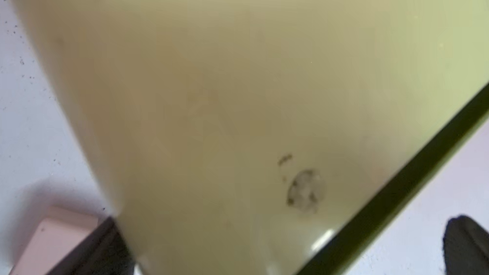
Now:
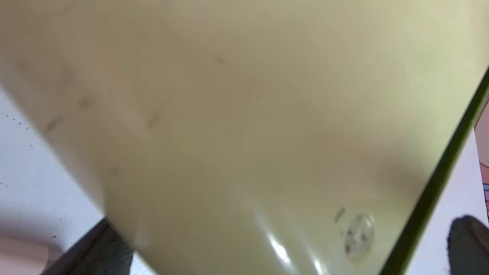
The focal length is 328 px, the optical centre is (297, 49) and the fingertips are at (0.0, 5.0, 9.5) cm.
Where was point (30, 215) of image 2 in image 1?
[82, 189]
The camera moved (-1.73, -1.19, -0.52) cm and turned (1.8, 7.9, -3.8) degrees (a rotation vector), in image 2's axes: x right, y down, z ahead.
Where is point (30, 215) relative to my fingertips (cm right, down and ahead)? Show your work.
Match in image 1: (82, 189)
Lens distortion: small
Without the rotation = (82, 189) rotated by (-1.8, -7.9, 3.8) degrees = (-4, 200)
Shift in x = -4 - 30 = -34 px
Pixels from centre = -4 - 297 = -301 px
Depth = (focal length × move right - pixels from centre × move ahead) / shift = (328 × (-1.73) - (-301) × (-0.52)) / (-34) = (-567.44 - 156.52) / (-34) = -723.96 / (-34) = 21.3 cm
Right of the camera ≈ -17.4 cm
Down from the camera ≈ 10.1 cm
From the fingertips = (right, down, depth) - fingertips = (-17.4, 10.1, 21.3) - (0.0, 5.0, 9.5) = (-17.4, 5.1, 11.8) cm
Would closing now pinch that exact spot? no
